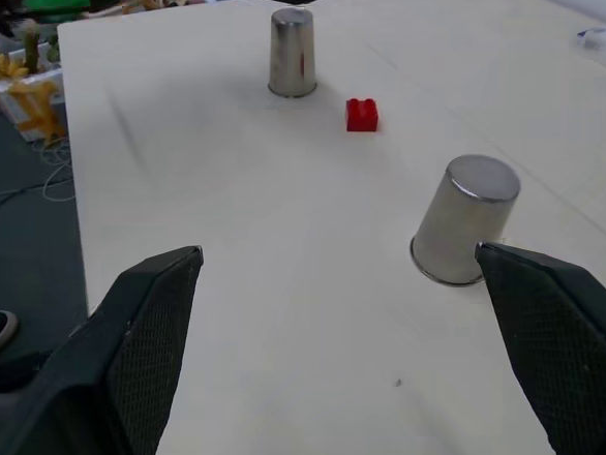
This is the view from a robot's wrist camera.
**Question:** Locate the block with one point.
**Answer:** (x=363, y=114)

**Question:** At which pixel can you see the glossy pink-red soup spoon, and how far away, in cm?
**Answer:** The camera can't see the glossy pink-red soup spoon from here.

